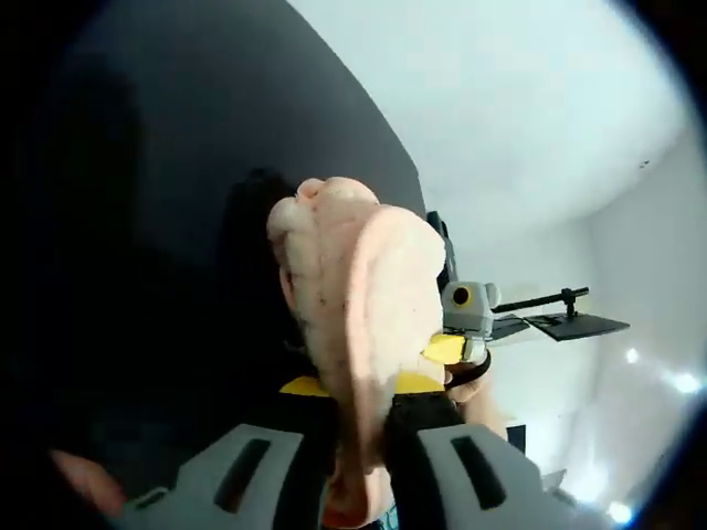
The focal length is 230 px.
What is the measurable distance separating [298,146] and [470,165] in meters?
0.82

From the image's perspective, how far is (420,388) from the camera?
0.09 metres

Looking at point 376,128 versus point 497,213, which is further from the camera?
point 497,213

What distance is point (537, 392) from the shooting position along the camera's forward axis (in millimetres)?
1815

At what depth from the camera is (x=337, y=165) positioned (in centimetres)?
23.2

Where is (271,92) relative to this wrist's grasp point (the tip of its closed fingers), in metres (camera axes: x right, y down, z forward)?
(-0.069, -0.193, 0.020)

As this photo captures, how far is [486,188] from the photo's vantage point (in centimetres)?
96.4

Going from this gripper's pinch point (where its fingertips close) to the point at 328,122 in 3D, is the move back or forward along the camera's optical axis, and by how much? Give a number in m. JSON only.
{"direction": "forward", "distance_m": 0.105}

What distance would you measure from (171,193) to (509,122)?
81.6 centimetres

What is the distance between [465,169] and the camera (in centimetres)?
80.7

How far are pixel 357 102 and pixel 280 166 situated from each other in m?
0.30

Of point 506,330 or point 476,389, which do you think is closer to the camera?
point 476,389

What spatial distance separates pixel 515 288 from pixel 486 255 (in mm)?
438

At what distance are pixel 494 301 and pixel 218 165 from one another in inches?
13.34

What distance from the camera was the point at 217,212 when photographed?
0.10 metres

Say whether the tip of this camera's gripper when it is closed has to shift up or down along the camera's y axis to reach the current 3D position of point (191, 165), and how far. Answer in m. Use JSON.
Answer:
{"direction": "up", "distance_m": 0.101}

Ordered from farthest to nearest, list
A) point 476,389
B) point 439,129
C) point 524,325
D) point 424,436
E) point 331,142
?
point 524,325 → point 439,129 → point 476,389 → point 331,142 → point 424,436

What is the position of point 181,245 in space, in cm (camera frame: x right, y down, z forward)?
(-7.9, -0.9, 8.2)

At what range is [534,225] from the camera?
158.4 cm

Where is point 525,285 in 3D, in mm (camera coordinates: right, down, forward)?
(1586, 189, 1809)

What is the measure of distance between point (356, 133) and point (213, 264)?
0.29m

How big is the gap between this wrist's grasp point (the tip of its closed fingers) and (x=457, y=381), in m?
0.24

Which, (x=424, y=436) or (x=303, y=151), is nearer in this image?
(x=424, y=436)

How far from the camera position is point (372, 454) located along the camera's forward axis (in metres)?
0.07

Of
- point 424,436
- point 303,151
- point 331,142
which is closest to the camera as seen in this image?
point 424,436

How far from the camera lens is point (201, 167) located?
93mm

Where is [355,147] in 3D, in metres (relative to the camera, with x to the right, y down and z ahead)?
(-0.004, -0.160, 0.288)
